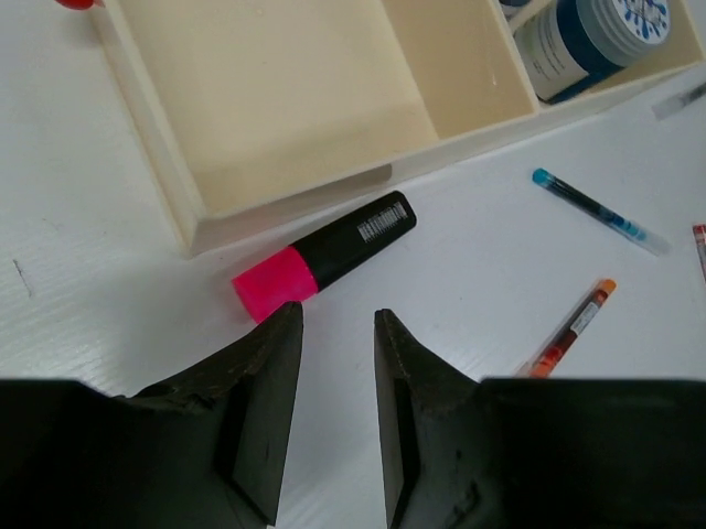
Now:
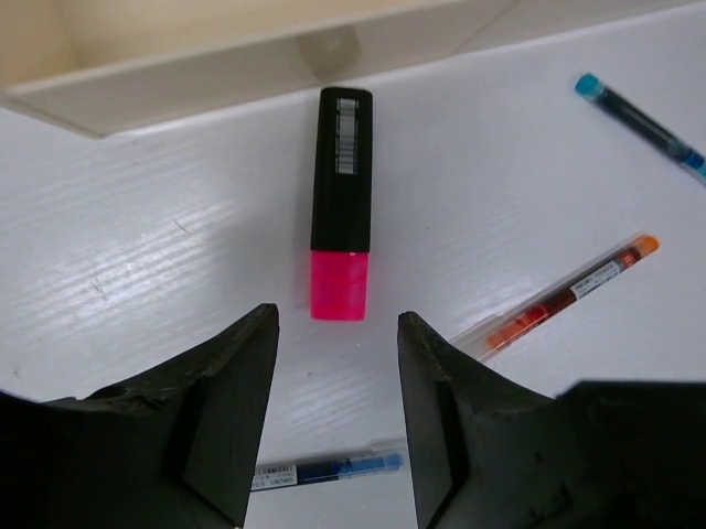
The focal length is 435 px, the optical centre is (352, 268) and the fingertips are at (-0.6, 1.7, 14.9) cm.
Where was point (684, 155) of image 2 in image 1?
[611, 218]
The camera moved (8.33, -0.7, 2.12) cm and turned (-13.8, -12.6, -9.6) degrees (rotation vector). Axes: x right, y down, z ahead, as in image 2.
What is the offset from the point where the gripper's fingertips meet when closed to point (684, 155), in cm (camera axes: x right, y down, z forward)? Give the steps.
Same point in image 1: (611, 218)
Lens distortion: small
Corrected for the turn = (611, 218) rotated by (13.8, 12.6, 9.6) degrees = (799, 152)
Parallax in x = 799 - 684 = 115 px
Pixels from centre = 799 - 352 = 447 px
Depth = (focal length * move right - pixels from centre * move ahead) / parallax = (435 * 8.33 - 447 * 2.12) / 115 = (3623.55 - 947.64) / 115 = 2675.91 / 115 = 23.3 cm
Right of the camera ~ 18.1 cm
Down from the camera ~ -6.1 cm
Offset = (right, down, depth) - fingertips = (18.1, -6.1, 23.3) - (-0.6, 1.7, 14.9) = (18.7, -7.8, 8.4) cm
If I closed now, would that point be between the fingertips? no
